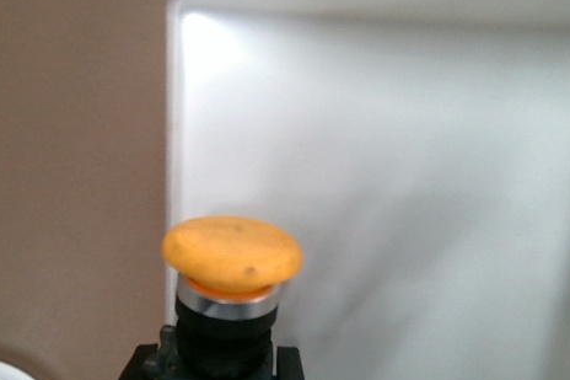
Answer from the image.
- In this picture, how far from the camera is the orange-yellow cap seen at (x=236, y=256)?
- 13.0 cm
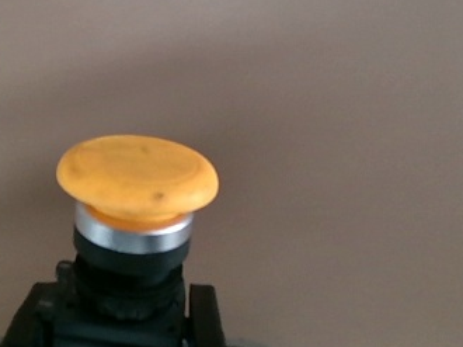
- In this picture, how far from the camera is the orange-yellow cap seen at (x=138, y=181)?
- 13.1 cm
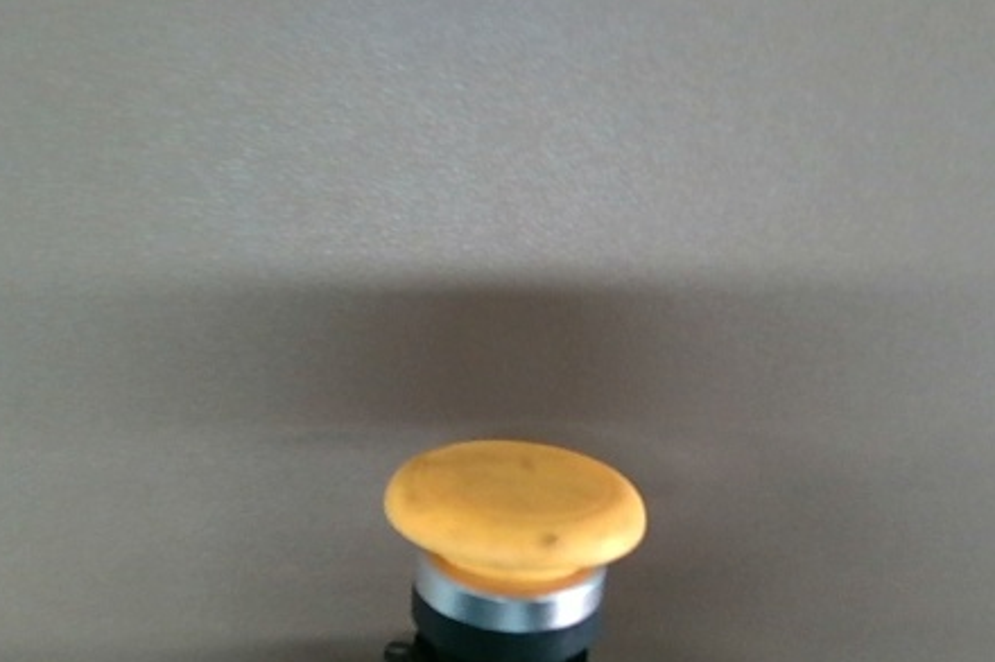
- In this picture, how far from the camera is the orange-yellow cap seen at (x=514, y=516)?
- 12.8 cm
